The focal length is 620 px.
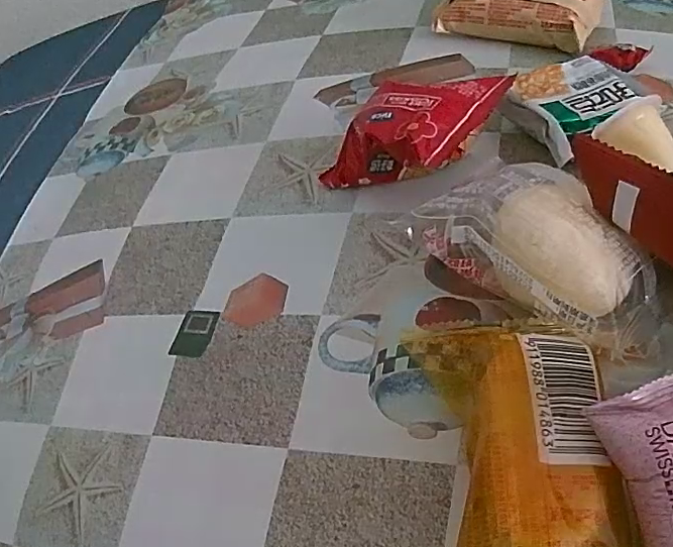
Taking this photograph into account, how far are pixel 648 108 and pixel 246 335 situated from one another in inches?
8.08

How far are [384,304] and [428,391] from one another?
0.047 m

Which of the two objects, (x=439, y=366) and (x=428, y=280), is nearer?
(x=439, y=366)

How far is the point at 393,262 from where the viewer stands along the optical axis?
0.907ft

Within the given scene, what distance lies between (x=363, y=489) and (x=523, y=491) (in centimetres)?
7.4

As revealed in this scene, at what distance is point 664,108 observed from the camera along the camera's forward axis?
0.988 feet

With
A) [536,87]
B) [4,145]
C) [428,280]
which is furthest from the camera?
[4,145]

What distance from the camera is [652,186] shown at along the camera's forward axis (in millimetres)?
191

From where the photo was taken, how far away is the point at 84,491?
0.815ft

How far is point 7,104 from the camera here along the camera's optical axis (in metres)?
0.558

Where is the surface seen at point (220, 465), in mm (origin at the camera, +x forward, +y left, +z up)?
(237, 48, -74)

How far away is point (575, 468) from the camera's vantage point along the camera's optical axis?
15.9 centimetres

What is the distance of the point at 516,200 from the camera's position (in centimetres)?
22.3

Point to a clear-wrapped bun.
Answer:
[553,251]

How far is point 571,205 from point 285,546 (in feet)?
0.535

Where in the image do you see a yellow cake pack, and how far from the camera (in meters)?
[535, 490], 0.156 meters

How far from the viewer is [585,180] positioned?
0.699 feet

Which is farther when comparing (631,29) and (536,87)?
(631,29)

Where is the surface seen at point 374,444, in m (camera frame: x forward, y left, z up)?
(0.224, -0.014, -0.063)
